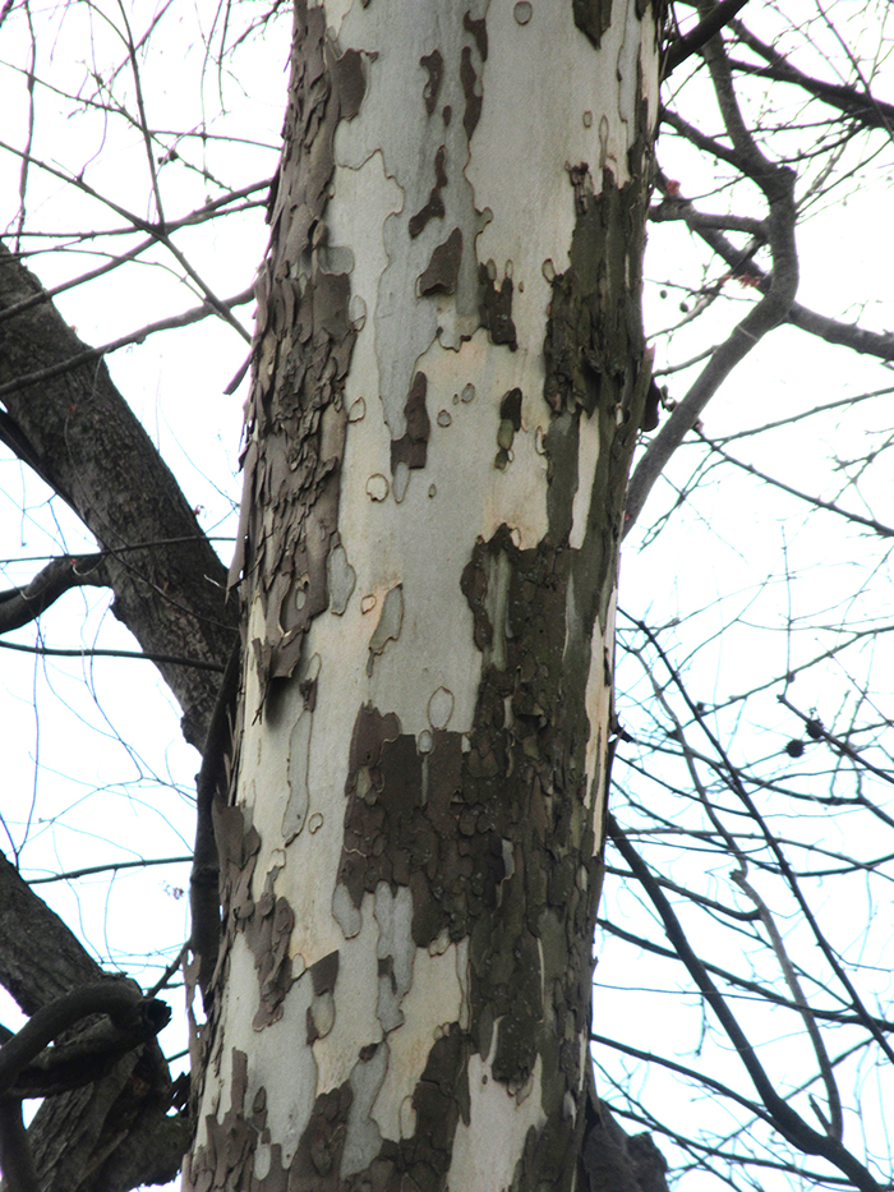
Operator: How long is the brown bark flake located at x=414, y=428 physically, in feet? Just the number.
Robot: 0.4
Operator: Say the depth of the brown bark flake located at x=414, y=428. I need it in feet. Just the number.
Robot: 6.1
